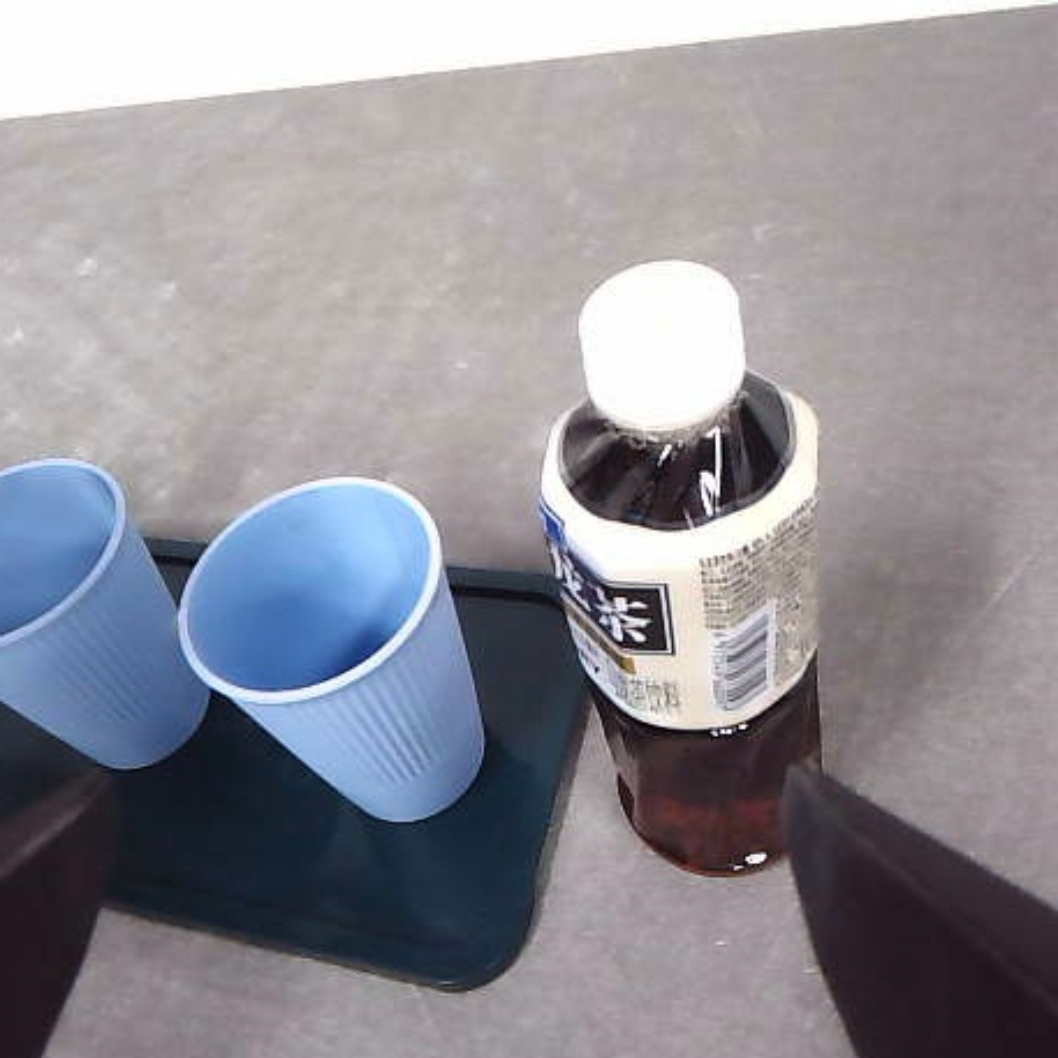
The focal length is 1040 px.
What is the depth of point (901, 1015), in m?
0.10
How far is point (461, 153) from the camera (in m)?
0.65
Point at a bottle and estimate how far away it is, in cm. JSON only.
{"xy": [679, 475], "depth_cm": 21.0}
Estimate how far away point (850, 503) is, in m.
0.41
